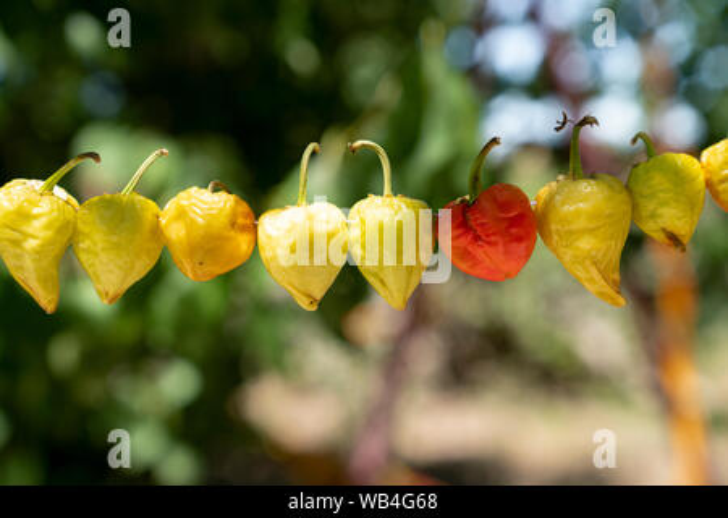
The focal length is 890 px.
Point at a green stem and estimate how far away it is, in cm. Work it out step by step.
Position in the image: (304, 172)
Opposite edges: (298, 204), (311, 143)
Size in the image = √((311 − 298)² + (204 − 143)²) = 62 px
Real size ≈ 2.2 cm
Depth = focal length × real size ÷ size in the image = 890 × 2.2 ÷ 62 = 31.6 cm
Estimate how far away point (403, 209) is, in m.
0.316
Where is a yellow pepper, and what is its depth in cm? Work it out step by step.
Position in the image: (586, 224)
Opposite edges: (575, 125), (604, 300)
Size in the image = √((604 − 575)² + (300 − 125)²) = 177 px
Real size ≈ 6.1 cm
Depth = focal length × real size ÷ size in the image = 890 × 6.1 ÷ 177 = 30.7 cm
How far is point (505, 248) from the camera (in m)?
0.324
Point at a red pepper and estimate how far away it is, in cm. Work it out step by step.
Position in the image: (490, 227)
Opposite edges: (487, 143), (492, 279)
Size in the image = √((492 − 487)² + (279 − 143)²) = 136 px
Real size ≈ 4.9 cm
Depth = focal length × real size ÷ size in the image = 890 × 4.9 ÷ 136 = 32.1 cm
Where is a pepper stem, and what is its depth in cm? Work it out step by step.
Position in the image: (478, 167)
Opposite edges: (469, 201), (494, 136)
Size in the image = √((494 − 469)² + (201 − 136)²) = 70 px
Real size ≈ 2.5 cm
Depth = focal length × real size ÷ size in the image = 890 × 2.5 ÷ 70 = 31.8 cm
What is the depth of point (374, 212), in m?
0.312
